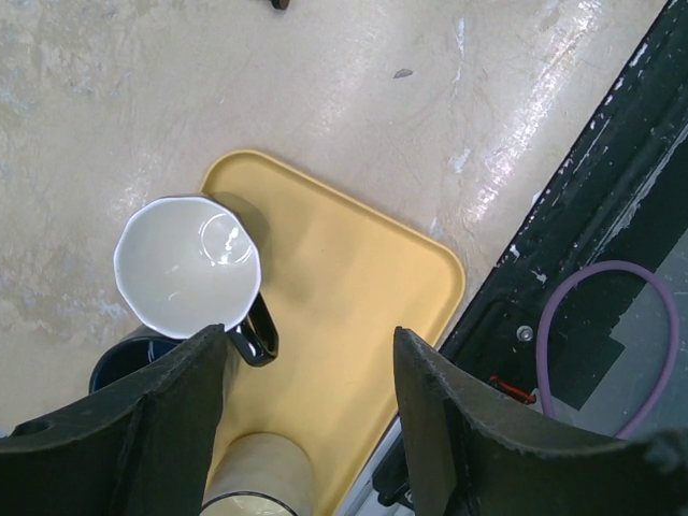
### checking depth order, the spot at pixel (607, 59) or the spot at pixel (176, 211) nearer the camera? Format: JSON
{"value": "spot at pixel (176, 211)"}

### Which is nearer to us in this shot, the dark blue mug at pixel (123, 360) or the yellow tray at pixel (355, 269)? Format: JSON
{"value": "dark blue mug"}

### Out of the cream cup at pixel (264, 478) and the spot at pixel (317, 438), which is closer in? Format: JSON
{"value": "cream cup at pixel (264, 478)"}

### Based on this photo, what's the distance between the yellow tray at pixel (355, 269) and the cream cup at pixel (264, 478) in mm? Format: JSON
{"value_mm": 170}

